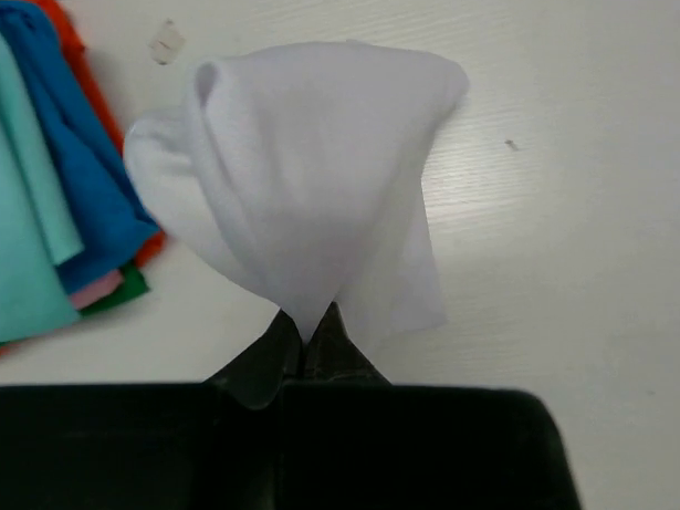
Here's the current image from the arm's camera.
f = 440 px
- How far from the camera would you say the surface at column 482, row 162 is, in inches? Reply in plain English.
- Looking through the camera, the surface at column 482, row 162 is about 12.2 in away.
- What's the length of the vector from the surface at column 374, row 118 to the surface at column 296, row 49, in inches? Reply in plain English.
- The vector from the surface at column 374, row 118 to the surface at column 296, row 49 has a length of 2.7 in.
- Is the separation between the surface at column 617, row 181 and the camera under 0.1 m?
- No.
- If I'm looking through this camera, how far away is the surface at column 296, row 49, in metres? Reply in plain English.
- The range from the camera to the surface at column 296, row 49 is 0.282 m.
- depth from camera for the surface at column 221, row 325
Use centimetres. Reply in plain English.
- The distance between the lens and the surface at column 221, row 325 is 33.8 cm.
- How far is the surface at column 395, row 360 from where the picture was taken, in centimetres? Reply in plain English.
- From the lens, the surface at column 395, row 360 is about 32.4 cm away.
